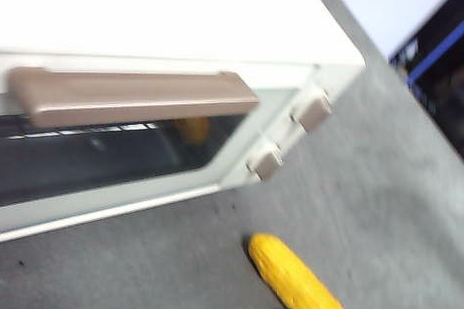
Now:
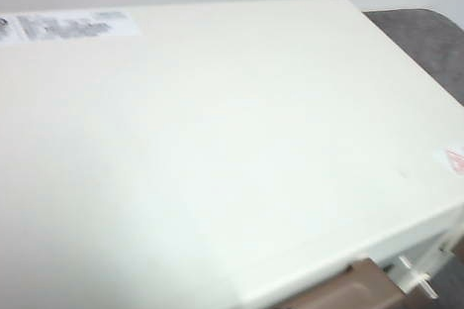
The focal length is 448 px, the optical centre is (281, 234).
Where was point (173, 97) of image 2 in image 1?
out of view
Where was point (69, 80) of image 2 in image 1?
out of view
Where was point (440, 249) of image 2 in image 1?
[290, 115]
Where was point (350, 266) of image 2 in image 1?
[222, 72]
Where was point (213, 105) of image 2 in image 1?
out of view
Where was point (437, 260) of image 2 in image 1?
[287, 131]
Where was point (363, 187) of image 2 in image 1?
[239, 21]
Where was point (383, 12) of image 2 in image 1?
out of view
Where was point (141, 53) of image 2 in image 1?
out of view
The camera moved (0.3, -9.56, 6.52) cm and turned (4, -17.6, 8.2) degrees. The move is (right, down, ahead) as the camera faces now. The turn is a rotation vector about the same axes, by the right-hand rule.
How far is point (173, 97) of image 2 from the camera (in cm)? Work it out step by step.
Match in image 1: out of view, so can't triangulate
Depth ≈ 24.5 cm
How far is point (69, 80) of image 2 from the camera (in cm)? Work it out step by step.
Match in image 1: out of view, so can't triangulate
Depth ≈ 23.2 cm
